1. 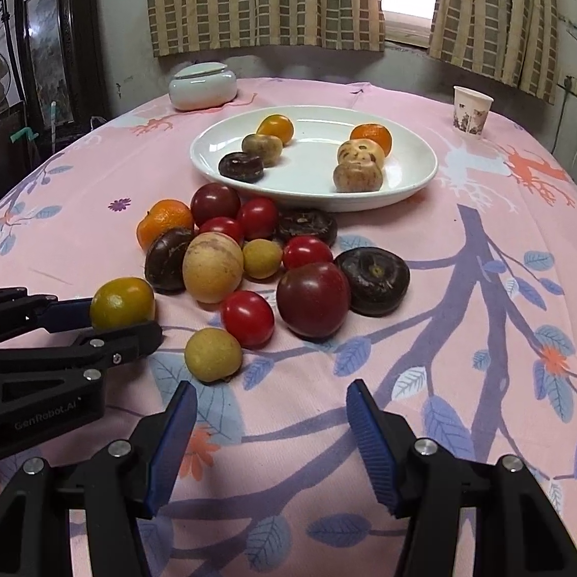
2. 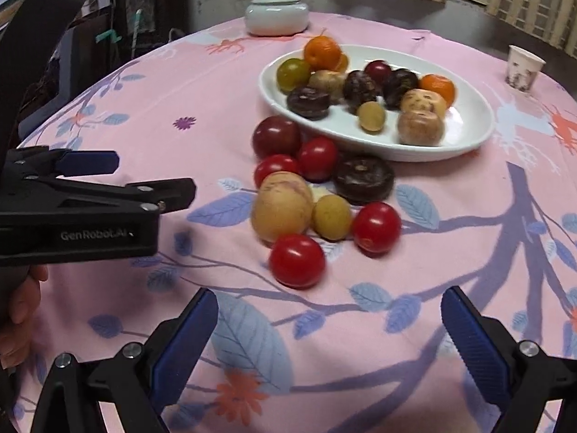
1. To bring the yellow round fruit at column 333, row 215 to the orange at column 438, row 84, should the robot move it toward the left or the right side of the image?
right
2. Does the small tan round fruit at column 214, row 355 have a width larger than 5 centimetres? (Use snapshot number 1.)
No.
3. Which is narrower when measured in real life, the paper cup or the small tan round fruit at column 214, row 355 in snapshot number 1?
small tan round fruit
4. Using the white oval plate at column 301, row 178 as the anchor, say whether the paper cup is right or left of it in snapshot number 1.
right
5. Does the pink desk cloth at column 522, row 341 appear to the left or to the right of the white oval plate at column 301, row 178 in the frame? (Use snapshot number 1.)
right
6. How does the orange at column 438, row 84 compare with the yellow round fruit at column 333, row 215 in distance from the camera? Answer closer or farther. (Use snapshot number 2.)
farther
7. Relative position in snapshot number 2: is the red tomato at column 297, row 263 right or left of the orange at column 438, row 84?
left
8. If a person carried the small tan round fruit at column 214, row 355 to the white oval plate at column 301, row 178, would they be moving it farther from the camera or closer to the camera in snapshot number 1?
farther
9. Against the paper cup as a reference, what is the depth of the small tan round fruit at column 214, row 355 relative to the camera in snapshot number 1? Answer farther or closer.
closer
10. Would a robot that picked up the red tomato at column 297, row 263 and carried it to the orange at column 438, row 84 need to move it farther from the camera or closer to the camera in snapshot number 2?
farther
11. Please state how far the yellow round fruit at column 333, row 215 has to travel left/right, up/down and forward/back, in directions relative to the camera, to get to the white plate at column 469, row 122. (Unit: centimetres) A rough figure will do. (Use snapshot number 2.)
right: 15, up: 10, forward: 11
